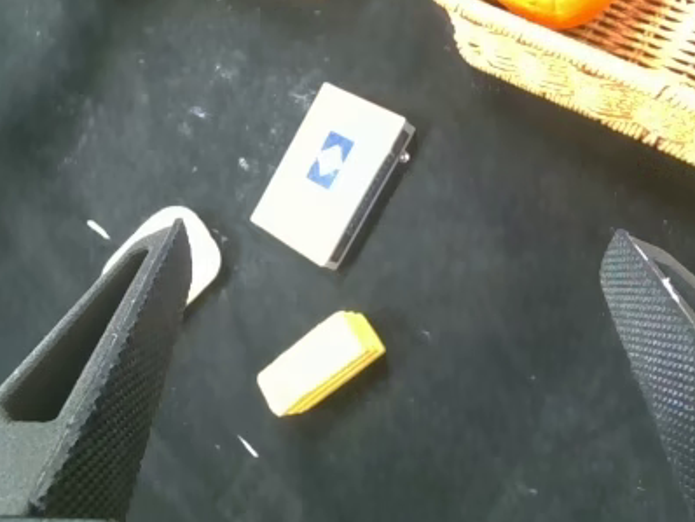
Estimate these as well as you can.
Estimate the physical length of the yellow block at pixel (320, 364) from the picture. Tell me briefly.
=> Judging from the image, the yellow block at pixel (320, 364) is about 7.2 centimetres long.
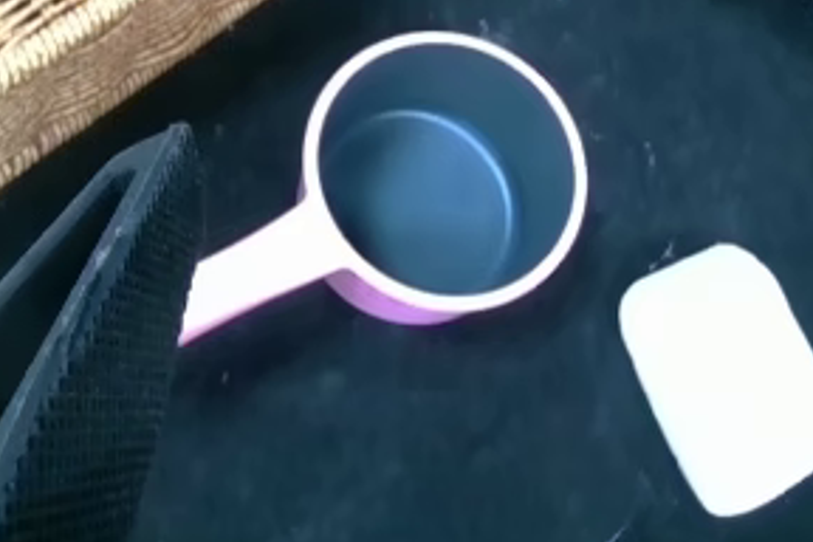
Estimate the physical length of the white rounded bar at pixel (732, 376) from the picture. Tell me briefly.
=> Judging from the image, the white rounded bar at pixel (732, 376) is about 8.5 centimetres long.
